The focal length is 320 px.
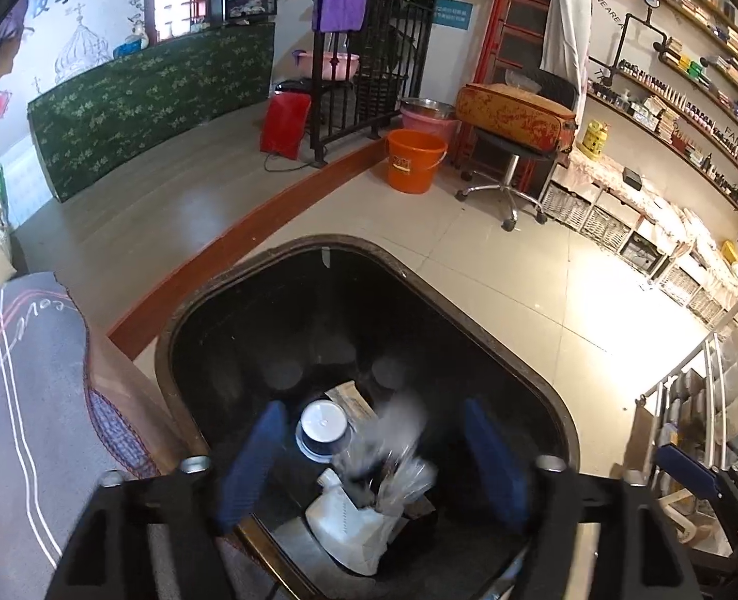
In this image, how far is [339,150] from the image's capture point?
1424 millimetres

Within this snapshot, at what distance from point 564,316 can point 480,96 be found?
0.951 m

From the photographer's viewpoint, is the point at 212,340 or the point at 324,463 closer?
the point at 212,340

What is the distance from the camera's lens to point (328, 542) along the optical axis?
0.260 metres

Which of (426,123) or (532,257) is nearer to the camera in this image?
(532,257)

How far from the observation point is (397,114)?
1640 millimetres

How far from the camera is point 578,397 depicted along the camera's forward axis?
2.701ft

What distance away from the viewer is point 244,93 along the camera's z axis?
1.926 meters

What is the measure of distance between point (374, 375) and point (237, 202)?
101.0 cm

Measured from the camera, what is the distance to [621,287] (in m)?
1.217

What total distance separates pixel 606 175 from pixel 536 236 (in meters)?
0.527

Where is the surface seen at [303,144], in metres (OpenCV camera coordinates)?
(-0.312, -0.744, 1.367)

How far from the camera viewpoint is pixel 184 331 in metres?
0.210

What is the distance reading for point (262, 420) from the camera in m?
0.094

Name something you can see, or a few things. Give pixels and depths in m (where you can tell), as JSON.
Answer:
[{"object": "white cup lid", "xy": [322, 427], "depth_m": 0.393}, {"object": "orange bucket", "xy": [412, 160], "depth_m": 1.324}, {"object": "white paper bag", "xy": [353, 530], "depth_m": 0.276}, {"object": "grey striped cloth", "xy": [27, 385]}, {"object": "black trash bin", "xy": [321, 316], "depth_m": 0.323}, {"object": "crumpled clear plastic bag", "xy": [389, 452]}]

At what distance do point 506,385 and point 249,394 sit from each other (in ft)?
0.862

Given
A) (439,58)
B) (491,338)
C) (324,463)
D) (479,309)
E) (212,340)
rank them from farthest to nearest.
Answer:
1. (439,58)
2. (479,309)
3. (324,463)
4. (212,340)
5. (491,338)

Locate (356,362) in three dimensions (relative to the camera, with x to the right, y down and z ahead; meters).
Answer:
(-0.015, 0.074, 0.373)
